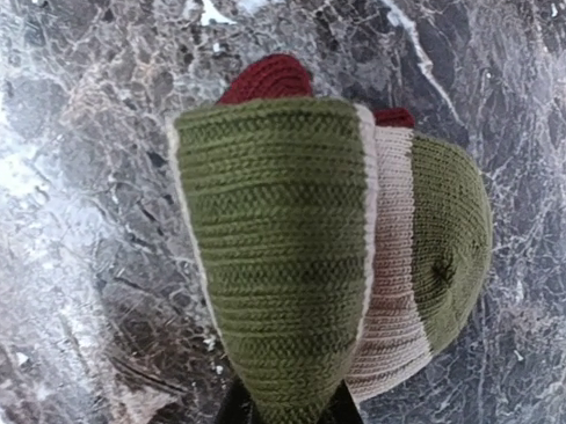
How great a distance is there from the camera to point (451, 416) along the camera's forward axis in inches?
5.07

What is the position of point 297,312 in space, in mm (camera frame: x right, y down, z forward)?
(2, 16, 64)

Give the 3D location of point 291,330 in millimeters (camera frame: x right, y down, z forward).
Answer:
(1, 20, 64)

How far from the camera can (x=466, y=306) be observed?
11.0 centimetres

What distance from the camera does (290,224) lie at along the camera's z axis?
0.063 meters

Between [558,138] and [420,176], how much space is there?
0.081 m

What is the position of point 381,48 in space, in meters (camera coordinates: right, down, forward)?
(0.028, -0.046, 0.104)

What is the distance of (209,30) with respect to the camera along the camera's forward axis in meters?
0.091

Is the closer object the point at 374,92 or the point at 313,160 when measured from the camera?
the point at 313,160

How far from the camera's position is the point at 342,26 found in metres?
0.100

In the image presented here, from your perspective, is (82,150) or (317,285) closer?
(317,285)

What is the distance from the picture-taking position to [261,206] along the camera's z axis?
0.062 meters

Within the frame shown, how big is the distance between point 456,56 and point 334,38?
0.042m

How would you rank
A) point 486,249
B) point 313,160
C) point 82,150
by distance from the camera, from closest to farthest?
point 313,160 → point 82,150 → point 486,249

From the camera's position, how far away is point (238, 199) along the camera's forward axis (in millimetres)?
63

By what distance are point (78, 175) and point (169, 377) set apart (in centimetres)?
5.8

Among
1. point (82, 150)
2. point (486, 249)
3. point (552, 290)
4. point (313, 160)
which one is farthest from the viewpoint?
point (552, 290)

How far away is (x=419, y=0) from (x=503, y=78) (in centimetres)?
4.1

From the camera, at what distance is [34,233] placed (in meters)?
0.086

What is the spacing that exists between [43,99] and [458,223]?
4.47 inches

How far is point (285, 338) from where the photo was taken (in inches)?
2.53

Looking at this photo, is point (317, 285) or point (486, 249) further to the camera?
point (486, 249)
